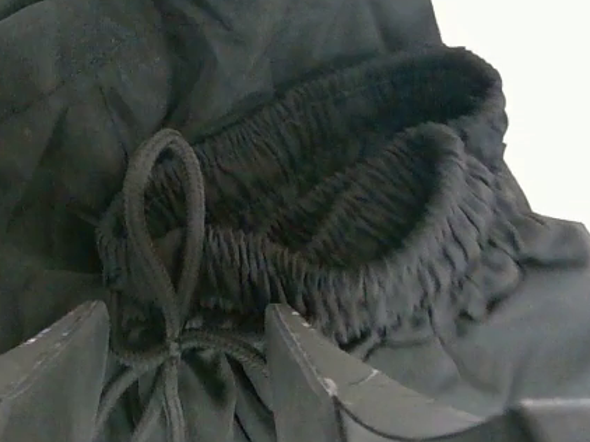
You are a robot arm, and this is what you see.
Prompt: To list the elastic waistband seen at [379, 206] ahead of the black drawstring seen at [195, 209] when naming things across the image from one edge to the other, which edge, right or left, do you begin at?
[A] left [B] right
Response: B

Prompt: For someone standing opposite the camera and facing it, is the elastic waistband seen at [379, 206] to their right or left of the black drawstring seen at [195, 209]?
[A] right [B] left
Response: B

